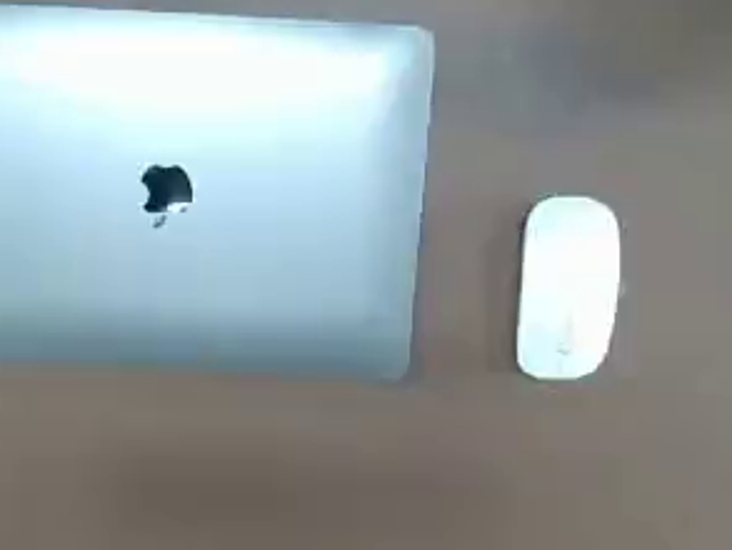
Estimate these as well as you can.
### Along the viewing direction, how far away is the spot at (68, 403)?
584 millimetres

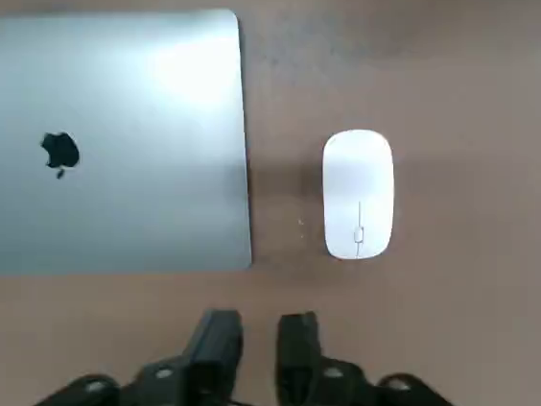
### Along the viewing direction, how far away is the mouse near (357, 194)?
310 millimetres

